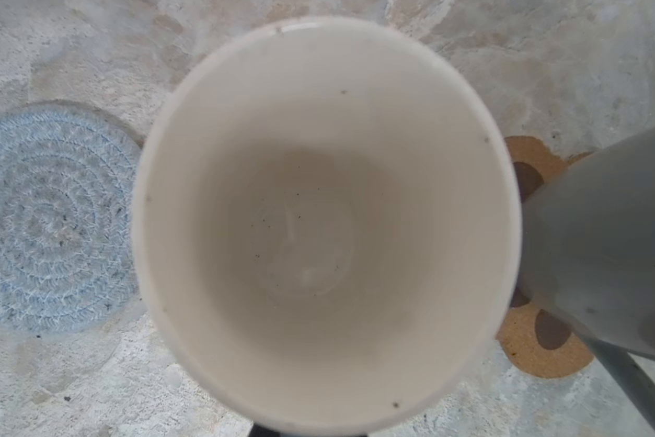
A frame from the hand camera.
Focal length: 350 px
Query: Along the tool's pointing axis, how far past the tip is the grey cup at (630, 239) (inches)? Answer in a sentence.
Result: The approach-axis offset between the TCP and the grey cup at (630, 239) is 1.2in.
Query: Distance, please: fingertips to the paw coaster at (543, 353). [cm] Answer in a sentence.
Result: Measured at the fingertips, my distance to the paw coaster at (543, 353) is 15.5cm.
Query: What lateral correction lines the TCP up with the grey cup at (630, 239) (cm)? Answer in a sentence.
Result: Compared with the fingertips, the grey cup at (630, 239) sits off to the side by 9.8cm right.
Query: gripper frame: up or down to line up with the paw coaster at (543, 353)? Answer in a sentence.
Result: In the tool frame, pointing straight at the paw coaster at (543, 353) requires the gripper to move down.
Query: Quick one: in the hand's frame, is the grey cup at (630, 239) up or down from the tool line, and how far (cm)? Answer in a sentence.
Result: The gripper's vertical error to the grey cup at (630, 239), expressed in its own frame, is 3.6cm up.
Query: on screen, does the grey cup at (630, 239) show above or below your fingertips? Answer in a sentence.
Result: In the camera image, the grey cup at (630, 239) is above the fingertips.
